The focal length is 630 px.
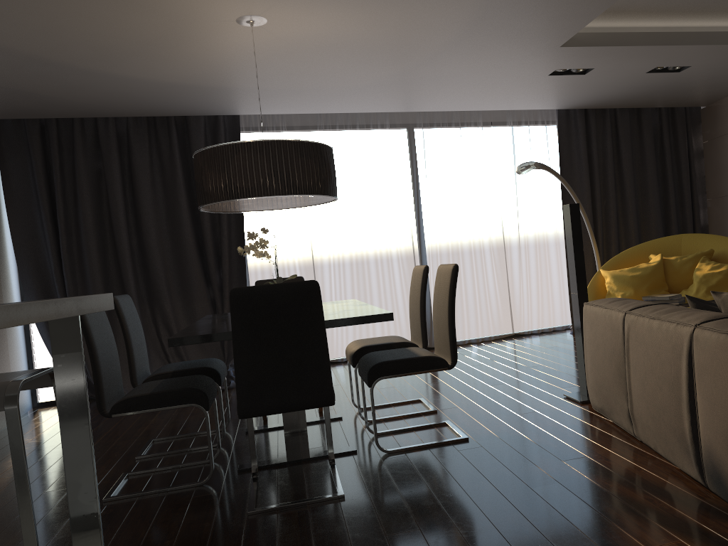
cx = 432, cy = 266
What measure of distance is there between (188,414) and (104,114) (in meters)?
2.67

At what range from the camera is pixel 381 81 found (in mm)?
5171

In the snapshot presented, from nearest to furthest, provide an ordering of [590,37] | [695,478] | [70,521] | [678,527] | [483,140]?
[70,521] < [678,527] < [695,478] < [590,37] < [483,140]

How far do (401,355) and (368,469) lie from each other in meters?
0.64

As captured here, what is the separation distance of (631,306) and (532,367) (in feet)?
7.46

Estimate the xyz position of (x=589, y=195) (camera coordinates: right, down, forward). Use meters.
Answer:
(1.77, -0.80, 7.09)

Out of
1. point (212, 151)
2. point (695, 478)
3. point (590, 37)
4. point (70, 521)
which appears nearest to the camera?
point (70, 521)

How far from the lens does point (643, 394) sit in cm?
283

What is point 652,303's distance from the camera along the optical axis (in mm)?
3121

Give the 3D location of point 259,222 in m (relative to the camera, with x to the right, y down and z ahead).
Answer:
(-1.74, -0.44, 6.31)

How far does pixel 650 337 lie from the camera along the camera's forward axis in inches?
108

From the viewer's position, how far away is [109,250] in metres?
5.69

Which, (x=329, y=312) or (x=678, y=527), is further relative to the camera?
(x=329, y=312)

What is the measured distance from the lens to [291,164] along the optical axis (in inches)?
132

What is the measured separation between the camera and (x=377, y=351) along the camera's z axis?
3.69 m

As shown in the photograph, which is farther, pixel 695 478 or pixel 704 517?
pixel 695 478

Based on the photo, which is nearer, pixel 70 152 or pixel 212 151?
pixel 212 151

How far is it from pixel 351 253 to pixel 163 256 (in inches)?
71.4

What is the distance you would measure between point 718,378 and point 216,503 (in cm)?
218

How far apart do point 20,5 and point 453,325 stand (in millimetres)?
2783

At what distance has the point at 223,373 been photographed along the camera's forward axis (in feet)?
12.9

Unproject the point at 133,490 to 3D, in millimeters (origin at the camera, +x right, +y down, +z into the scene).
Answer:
(-1493, 1113, 3115)

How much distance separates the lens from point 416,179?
22.6 feet
